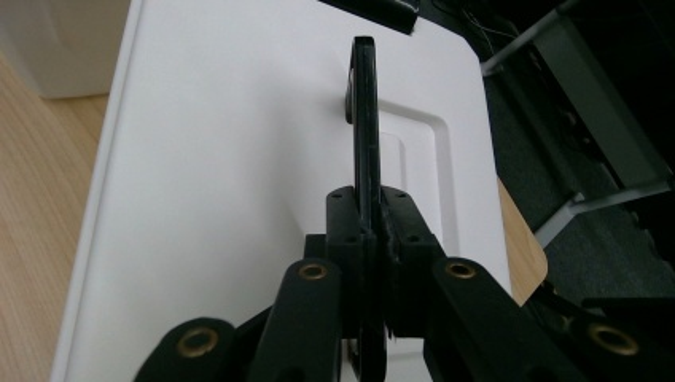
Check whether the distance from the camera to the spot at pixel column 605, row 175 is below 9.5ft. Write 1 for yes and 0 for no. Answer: 1
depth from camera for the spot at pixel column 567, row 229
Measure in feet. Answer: About 5.1ft
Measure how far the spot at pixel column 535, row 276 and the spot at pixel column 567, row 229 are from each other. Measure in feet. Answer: About 4.5ft
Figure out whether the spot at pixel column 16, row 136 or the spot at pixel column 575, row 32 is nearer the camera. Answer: The spot at pixel column 16, row 136
